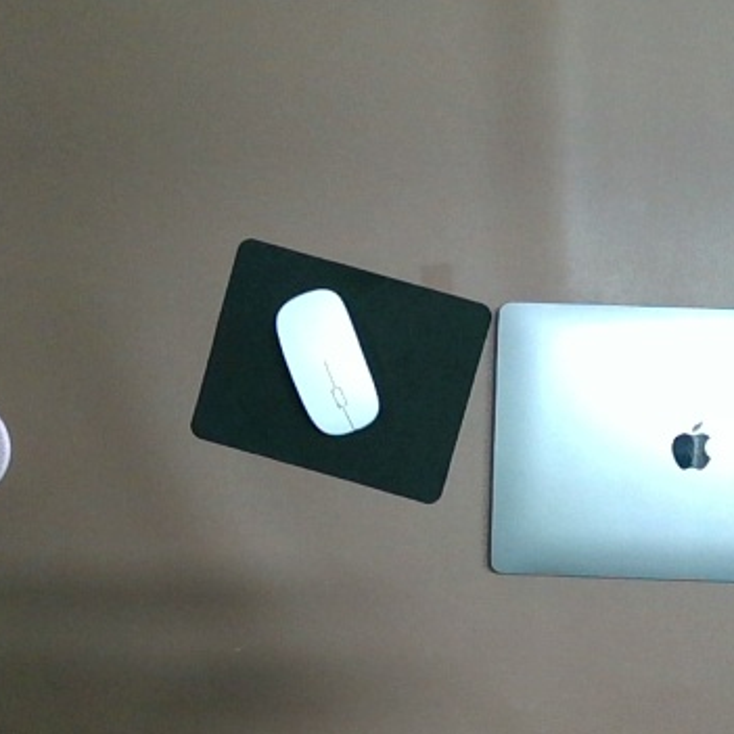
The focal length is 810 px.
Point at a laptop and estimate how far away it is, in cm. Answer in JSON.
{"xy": [676, 442], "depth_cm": 63.1}
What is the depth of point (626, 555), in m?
0.638
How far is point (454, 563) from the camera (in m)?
0.646
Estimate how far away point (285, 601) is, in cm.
65.2
